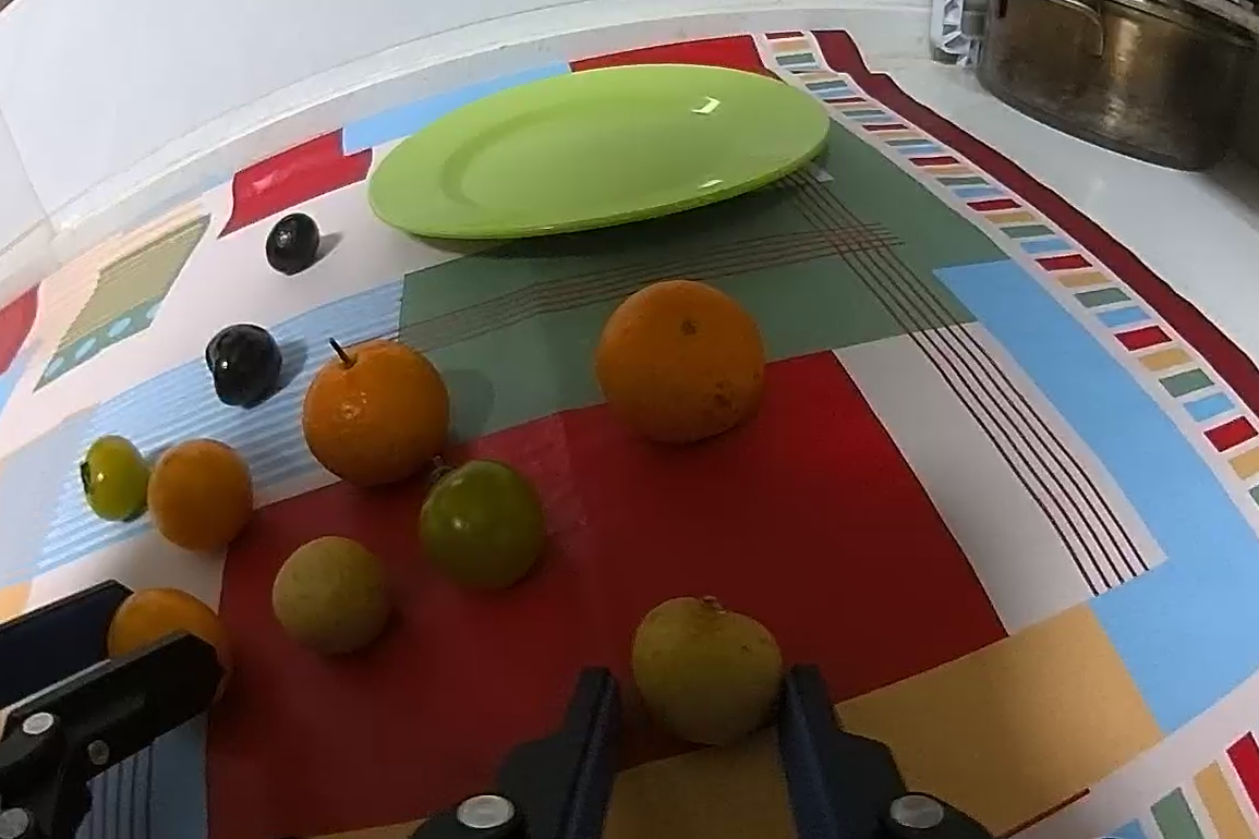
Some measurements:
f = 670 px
**The yellow-green fruit at (703, 661): how wide, in centimeters? Answer in a sentence.**
It measures about 2.7cm.

**Of the two, the yellow-green fruit at (703, 661) and the green plate at (613, 145), which is closest to the camera? Tell me briefly.**
Should be the yellow-green fruit.

